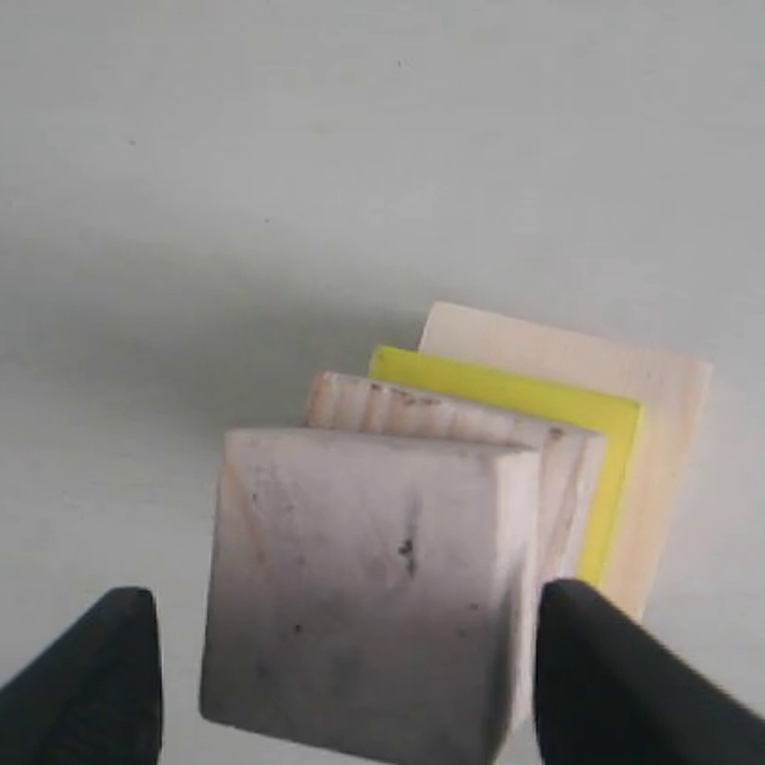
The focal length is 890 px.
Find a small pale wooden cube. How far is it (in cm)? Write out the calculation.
Location: (369, 567)
Endpoints: (355, 753), (385, 437)
Size in the image = √((385 − 355)² + (753 − 437)²) = 317 px
Actual size ≈ 4.1 cm
Distance = focal length × actual size / size in the image = 890 × 4.1 / 317 = 11.5 cm
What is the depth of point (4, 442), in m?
0.414
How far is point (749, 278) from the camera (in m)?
0.308
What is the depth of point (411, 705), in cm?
11.4
